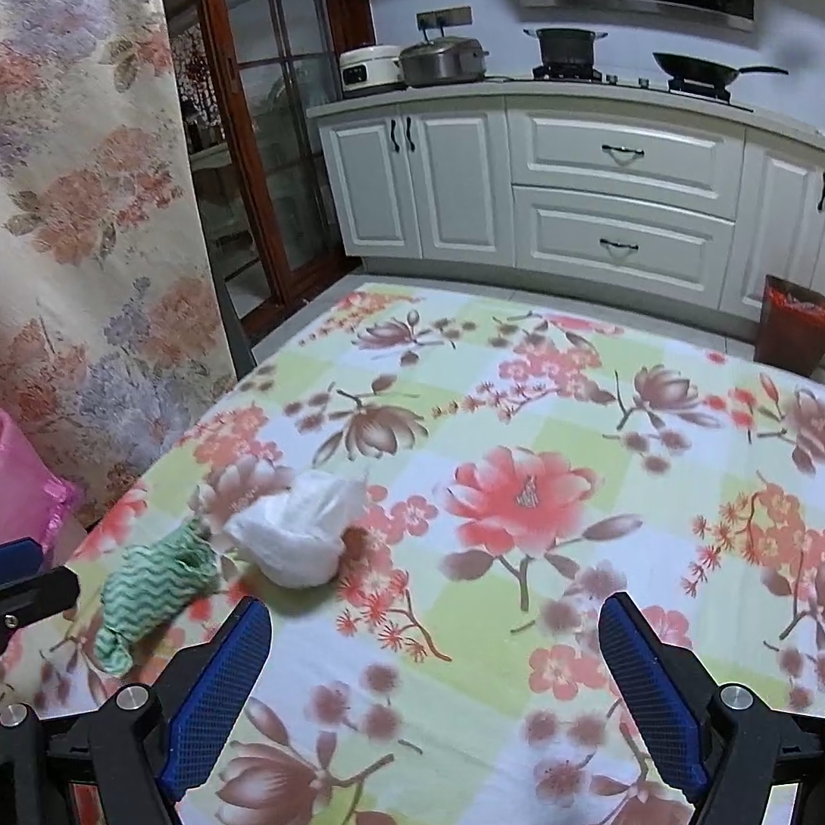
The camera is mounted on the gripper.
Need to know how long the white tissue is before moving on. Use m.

0.061 m

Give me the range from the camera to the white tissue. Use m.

0.194 m

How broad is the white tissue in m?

0.043 m

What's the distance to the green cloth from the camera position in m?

0.203 m

